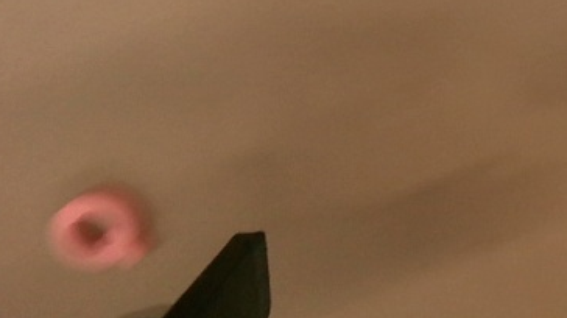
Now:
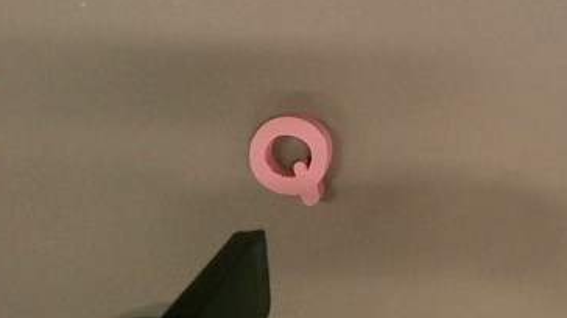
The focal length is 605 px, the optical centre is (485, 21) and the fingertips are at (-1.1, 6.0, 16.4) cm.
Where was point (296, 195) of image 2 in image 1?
[111, 266]
